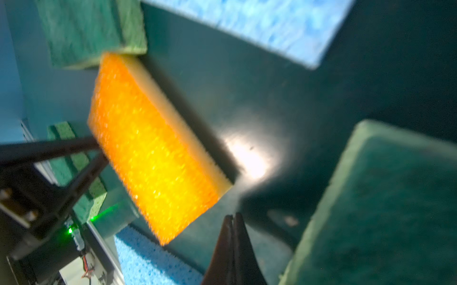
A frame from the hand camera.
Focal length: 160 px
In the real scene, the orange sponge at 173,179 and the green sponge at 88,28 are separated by 11.0 cm, point to point.
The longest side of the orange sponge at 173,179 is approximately 10.7 cm.
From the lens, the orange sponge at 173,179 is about 9.2 cm away.
